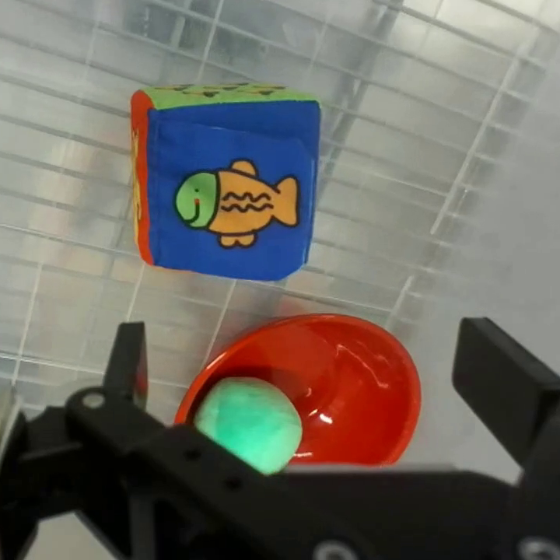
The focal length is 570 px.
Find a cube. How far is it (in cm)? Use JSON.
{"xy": [232, 187], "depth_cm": 25.2}
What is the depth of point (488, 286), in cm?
41.3
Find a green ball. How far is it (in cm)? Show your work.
Location: (250, 424)
Endpoints: (210, 391), (296, 448)
Size in pixels = sqrt((296 - 210)^2 + (448 - 391)^2) = 103 px
Real size ≈ 7.0 cm
Depth = focal length * real size / size in pixels = 570 * 7.0 / 103 = 38.7 cm
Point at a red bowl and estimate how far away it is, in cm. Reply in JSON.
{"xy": [354, 388], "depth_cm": 41.2}
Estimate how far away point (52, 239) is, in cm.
33.9
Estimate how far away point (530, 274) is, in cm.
41.5
